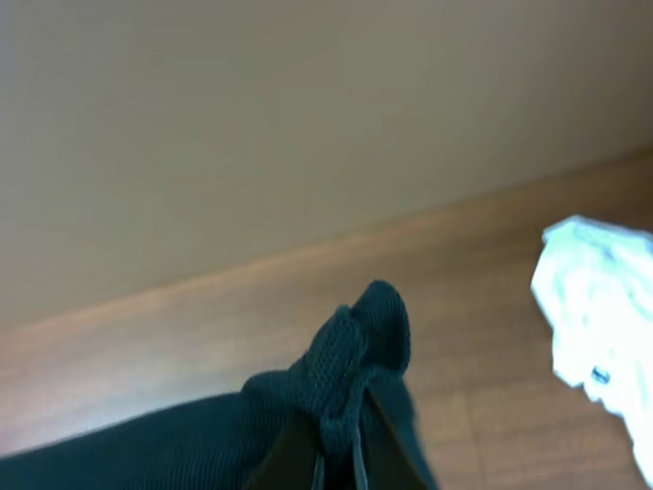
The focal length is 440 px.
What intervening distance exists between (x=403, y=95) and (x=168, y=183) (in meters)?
0.320

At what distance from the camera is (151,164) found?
55.6 centimetres

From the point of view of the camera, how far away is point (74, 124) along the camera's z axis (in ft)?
1.638

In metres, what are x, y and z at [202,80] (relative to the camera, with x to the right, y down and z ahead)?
(-0.134, -0.177, 0.476)

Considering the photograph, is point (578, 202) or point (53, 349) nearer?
point (578, 202)

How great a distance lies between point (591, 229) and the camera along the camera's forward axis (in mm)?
555

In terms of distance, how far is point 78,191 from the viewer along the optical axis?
57.8 cm

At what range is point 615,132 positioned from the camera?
0.600 meters

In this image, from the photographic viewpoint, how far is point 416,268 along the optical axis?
24.95 inches

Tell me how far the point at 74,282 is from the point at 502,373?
661 millimetres

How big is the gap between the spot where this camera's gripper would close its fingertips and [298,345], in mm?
532

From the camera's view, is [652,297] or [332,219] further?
[332,219]

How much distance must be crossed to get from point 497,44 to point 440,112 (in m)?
0.097

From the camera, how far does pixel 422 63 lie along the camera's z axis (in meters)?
0.489

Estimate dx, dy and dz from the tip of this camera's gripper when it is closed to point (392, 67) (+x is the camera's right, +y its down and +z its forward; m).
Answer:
(0.072, -0.233, 0.394)

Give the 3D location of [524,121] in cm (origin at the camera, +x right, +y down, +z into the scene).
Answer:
(25.9, -16.1, 56.8)

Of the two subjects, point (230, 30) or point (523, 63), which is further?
point (523, 63)

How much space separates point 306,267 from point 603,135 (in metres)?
0.465

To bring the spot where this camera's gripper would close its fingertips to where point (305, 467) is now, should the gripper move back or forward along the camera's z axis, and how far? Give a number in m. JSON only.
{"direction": "back", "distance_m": 0.035}

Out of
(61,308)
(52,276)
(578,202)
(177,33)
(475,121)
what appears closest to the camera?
(177,33)

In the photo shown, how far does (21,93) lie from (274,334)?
0.416 meters

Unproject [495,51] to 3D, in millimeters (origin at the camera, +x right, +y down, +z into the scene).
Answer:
(190, -217, 487)

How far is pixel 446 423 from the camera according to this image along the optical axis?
497 mm

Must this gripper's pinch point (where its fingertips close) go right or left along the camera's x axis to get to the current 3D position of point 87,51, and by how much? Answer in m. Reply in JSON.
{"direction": "left", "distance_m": 0.237}

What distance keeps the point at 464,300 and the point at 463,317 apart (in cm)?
2.6

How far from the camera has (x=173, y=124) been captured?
515 millimetres

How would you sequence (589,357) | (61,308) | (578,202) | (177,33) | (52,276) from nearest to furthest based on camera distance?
(177,33) < (589,357) < (578,202) < (52,276) < (61,308)
